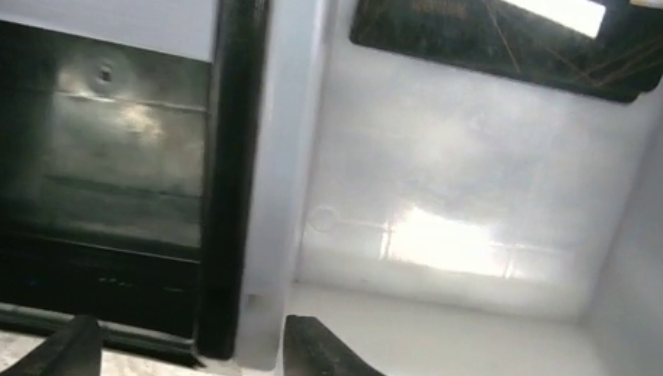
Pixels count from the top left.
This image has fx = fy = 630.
Input: From the camera's point of view, which is nearer: the surface at x=316, y=87 or the surface at x=412, y=279?
Output: The surface at x=316, y=87
Input: camera to the surface at x=382, y=177 distance pls
A rough figure will do.
Output: Approx. 0.21 m
Input: Tell me the distance from the viewpoint to the surface at x=309, y=99. A rough figure will do.
Output: Approx. 0.13 m
Input: Is the surface at x=489, y=116 nearer than 0.11 m to the camera or not? Answer yes or no.
Output: No
Input: Taking depth into account, what's the distance between the surface at x=382, y=177 and the surface at x=588, y=365? A rough figure will do.
Output: Approx. 0.09 m
Input: From the camera, how far is the surface at x=588, y=365? A rough figure will do.
Output: Approx. 0.20 m
Input: For the log: distance between the surface at x=331, y=238 and the surface at x=309, y=99? A rough figure will do.
Output: Approx. 0.10 m
